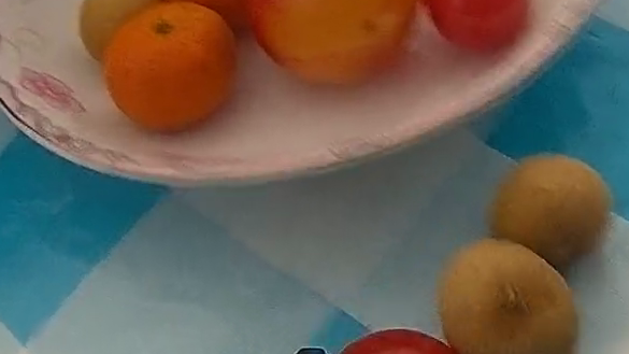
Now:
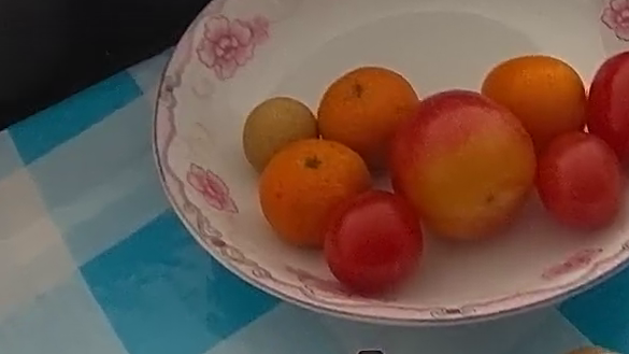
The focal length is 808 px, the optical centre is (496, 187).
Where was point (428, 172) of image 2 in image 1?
[292, 7]
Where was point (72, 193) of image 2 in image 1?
out of view
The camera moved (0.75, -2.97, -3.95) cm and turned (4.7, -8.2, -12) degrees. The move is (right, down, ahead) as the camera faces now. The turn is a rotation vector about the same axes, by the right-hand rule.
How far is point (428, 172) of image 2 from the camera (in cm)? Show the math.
Same point in image 1: (292, 7)
Lens distortion: too large to triangulate
Depth by eye: about 22.0 cm
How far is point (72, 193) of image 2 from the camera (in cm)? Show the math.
Same point in image 1: out of view, so can't triangulate
Depth by eye: about 26.0 cm
